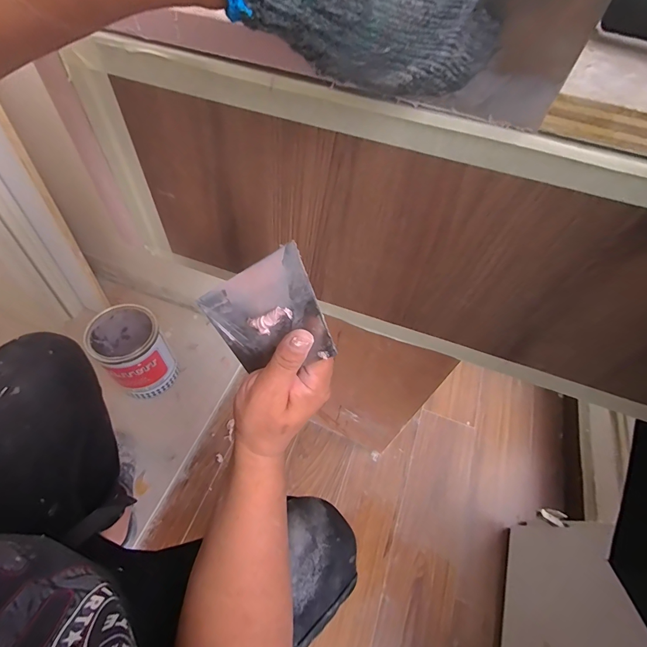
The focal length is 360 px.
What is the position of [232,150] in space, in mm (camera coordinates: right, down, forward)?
(-75, -141, 294)

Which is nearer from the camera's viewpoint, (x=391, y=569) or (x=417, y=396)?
(x=417, y=396)

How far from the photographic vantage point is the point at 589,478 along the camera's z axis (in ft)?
2.777

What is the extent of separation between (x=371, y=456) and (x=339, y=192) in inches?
30.41

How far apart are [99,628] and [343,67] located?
40.3 cm

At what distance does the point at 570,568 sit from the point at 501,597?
0.159 meters

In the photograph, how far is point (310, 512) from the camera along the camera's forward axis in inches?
15.93

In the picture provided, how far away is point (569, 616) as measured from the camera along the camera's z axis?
673 mm

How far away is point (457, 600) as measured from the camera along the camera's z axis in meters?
0.755

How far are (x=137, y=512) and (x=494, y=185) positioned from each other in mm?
902

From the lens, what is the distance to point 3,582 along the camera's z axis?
0.851 ft

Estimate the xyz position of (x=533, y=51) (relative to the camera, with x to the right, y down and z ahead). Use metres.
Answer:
(0.100, -0.129, 0.179)

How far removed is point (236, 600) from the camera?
28.7 cm

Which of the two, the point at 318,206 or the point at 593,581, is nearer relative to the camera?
the point at 318,206

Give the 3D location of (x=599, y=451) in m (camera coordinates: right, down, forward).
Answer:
(0.659, 0.308, 0.866)

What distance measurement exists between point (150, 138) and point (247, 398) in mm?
245

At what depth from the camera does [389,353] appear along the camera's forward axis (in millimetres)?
557

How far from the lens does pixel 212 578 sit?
0.291 metres

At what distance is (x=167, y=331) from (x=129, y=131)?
829mm

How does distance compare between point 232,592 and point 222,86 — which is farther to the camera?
point 232,592

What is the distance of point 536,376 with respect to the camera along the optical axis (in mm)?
380

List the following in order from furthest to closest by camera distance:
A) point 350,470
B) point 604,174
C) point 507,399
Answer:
1. point 507,399
2. point 350,470
3. point 604,174

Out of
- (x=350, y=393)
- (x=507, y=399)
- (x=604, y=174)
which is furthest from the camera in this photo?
(x=507, y=399)
